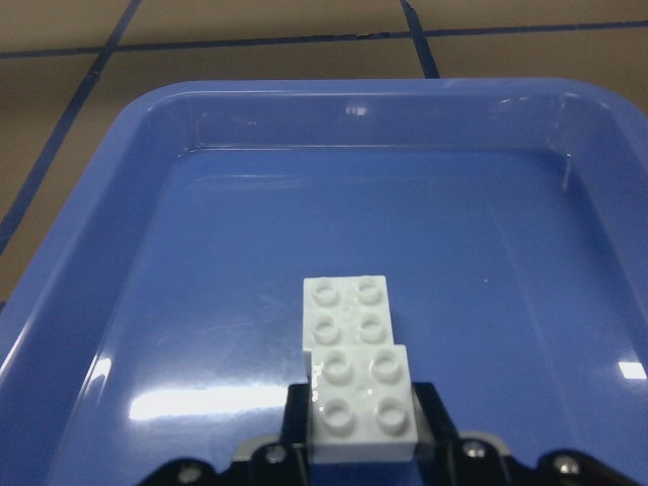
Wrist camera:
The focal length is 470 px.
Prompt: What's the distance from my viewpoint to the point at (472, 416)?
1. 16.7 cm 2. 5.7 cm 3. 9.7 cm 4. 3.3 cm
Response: 1

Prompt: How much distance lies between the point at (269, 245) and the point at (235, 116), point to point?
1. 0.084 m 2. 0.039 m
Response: 1

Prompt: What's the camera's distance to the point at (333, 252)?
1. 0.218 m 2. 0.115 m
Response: 1

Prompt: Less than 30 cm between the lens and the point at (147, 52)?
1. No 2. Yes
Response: 1

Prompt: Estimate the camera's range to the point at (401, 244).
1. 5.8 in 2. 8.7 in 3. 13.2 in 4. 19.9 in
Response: 2

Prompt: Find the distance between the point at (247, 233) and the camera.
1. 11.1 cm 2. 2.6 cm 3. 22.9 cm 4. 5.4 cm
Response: 3

